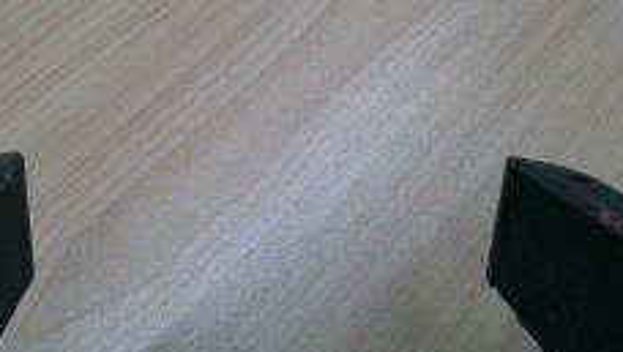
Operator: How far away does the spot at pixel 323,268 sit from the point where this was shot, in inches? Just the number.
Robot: 4.9
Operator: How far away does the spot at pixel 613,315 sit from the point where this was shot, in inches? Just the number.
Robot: 3.1
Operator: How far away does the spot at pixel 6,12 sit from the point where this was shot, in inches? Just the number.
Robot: 7.0
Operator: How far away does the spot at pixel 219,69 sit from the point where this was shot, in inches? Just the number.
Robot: 6.3
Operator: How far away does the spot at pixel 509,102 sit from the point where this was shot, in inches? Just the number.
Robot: 5.8
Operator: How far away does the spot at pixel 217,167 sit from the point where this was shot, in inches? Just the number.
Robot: 5.6
